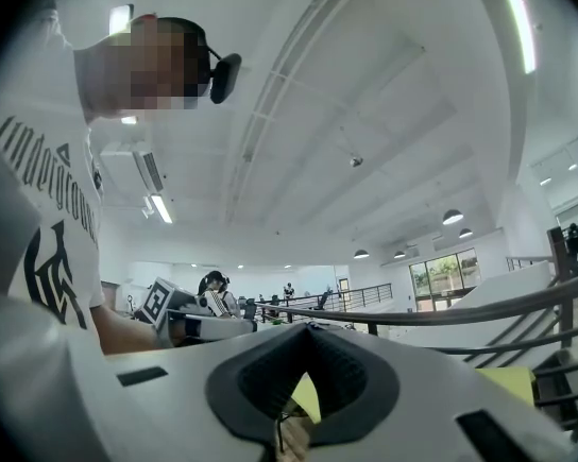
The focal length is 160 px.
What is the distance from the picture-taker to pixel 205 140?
2.60m

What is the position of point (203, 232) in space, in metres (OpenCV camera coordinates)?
(-2.864, 0.007, 5.107)

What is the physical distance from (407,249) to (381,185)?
13.766 feet

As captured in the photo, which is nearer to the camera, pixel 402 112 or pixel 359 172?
pixel 402 112

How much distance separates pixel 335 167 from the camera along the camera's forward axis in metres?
3.52

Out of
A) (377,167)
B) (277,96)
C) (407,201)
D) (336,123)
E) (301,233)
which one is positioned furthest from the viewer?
(301,233)

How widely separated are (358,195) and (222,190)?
3.71 meters

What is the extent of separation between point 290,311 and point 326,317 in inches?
35.31

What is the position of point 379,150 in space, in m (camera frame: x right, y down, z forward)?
(1.941, -1.811, 3.006)

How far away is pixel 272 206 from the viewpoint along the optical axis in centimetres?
483.1

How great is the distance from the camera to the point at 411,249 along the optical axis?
6.10 metres

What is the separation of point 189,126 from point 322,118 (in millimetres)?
2232

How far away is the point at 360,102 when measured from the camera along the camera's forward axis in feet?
6.84

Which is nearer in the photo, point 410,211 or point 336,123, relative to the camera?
point 336,123

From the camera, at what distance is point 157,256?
4443 millimetres

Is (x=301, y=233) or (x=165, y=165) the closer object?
(x=165, y=165)

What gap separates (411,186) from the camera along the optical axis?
152.51 inches

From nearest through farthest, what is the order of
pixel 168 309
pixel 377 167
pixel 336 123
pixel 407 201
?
1. pixel 168 309
2. pixel 336 123
3. pixel 377 167
4. pixel 407 201

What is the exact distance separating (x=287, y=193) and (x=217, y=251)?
2984 mm

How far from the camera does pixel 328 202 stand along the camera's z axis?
467.6 centimetres

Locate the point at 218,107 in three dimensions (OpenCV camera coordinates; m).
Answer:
(-1.112, -1.894, 2.077)

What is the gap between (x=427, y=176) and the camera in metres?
3.47

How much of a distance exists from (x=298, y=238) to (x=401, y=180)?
12.861 ft
